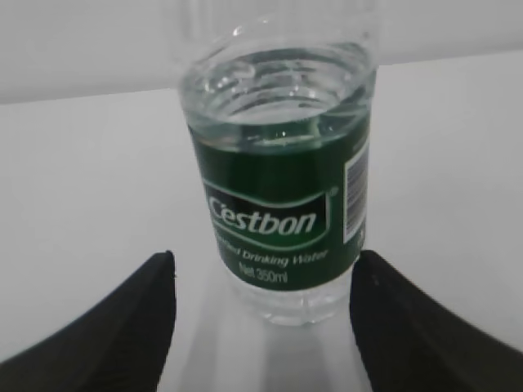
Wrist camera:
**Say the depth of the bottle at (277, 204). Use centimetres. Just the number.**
11.4

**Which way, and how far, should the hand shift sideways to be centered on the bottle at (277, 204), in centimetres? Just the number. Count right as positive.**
0.5

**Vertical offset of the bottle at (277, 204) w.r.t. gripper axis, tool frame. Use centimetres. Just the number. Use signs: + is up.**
2.0

